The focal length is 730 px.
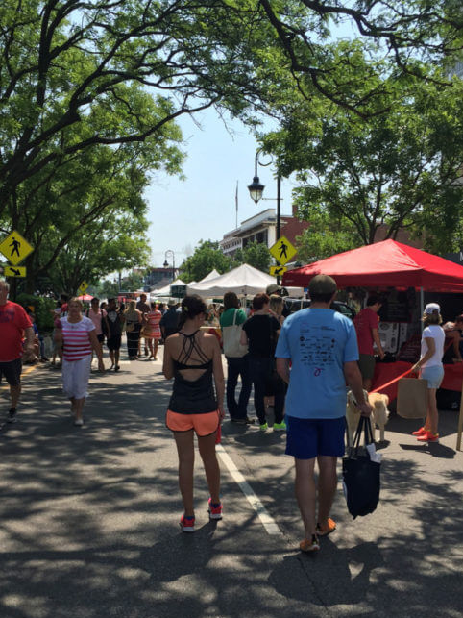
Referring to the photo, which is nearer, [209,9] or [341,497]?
[341,497]

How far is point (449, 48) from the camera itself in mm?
10098

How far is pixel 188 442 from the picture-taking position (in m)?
5.42

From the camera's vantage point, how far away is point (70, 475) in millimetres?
7016

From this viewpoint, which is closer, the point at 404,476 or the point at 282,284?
the point at 404,476

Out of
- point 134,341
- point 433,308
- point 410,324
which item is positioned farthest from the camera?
point 134,341

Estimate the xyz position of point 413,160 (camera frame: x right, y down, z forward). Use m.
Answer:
(5.90, -4.79, 24.02)

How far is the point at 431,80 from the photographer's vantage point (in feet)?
33.8

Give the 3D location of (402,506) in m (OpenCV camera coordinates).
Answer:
(1.47, 1.69, 6.25)

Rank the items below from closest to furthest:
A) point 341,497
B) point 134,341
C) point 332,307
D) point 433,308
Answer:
point 341,497, point 433,308, point 332,307, point 134,341

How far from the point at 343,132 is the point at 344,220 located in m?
9.60

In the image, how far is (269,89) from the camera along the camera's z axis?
1490cm

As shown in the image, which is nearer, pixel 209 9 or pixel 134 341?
pixel 209 9

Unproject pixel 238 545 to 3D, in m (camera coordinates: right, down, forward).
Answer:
(0.05, 1.64, 5.06)

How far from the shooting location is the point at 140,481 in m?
6.91

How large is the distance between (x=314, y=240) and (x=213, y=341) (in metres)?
35.4

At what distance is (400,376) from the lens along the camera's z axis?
11771 mm

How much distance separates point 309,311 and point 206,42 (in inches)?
461

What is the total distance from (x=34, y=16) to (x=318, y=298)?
696 inches

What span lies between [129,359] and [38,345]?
13.5 ft

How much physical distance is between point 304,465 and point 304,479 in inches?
3.7

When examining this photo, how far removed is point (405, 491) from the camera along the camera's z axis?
6.78 m

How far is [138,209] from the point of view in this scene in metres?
36.2
